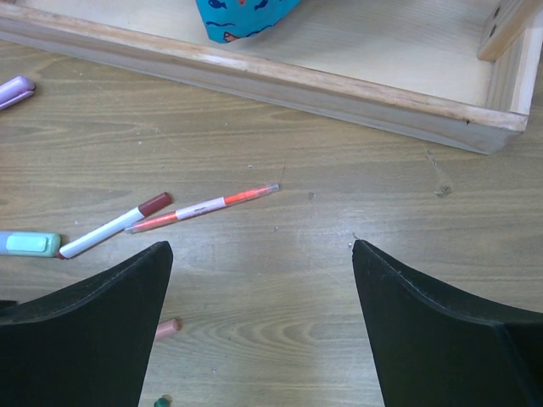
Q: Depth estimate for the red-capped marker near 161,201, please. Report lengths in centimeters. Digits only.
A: 32.7
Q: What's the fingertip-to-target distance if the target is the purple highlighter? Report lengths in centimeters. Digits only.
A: 36.6
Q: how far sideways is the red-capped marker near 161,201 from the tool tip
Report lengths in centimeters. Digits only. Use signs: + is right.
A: -10.3
